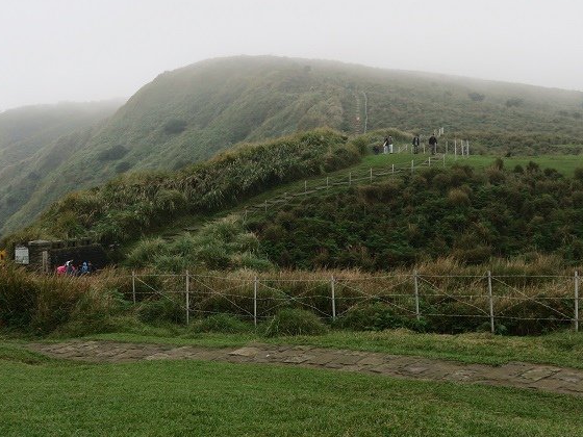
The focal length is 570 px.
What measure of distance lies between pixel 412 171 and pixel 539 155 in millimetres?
8803

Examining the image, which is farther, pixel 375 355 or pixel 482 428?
pixel 375 355

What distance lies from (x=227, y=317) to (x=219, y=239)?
10.4 m

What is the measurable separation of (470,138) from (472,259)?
23697 millimetres

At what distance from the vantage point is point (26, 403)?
6274 mm

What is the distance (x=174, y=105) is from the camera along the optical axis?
2853 inches

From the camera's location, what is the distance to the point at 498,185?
2374 centimetres

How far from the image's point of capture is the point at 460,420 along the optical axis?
553 cm

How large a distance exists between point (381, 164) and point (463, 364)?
2227 cm

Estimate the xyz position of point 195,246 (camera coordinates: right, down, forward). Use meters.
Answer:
(-3.56, 1.00, 21.20)

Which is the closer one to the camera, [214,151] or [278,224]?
[278,224]

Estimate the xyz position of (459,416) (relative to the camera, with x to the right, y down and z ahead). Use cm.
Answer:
(164, 193, 566)

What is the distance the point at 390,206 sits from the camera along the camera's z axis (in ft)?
78.3

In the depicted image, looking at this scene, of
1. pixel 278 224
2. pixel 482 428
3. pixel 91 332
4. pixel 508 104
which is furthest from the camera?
pixel 508 104

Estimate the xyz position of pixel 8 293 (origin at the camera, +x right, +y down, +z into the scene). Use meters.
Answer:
(-6.02, 1.60, 12.29)

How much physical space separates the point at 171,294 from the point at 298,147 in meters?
20.8

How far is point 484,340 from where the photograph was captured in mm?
9503

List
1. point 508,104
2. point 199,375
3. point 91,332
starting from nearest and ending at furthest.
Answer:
point 199,375 → point 91,332 → point 508,104

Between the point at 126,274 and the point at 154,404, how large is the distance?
9.63 m

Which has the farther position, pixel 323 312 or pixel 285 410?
pixel 323 312

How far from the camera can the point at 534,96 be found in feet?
239

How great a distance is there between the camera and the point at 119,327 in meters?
11.5

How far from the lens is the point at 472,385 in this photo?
7083 millimetres
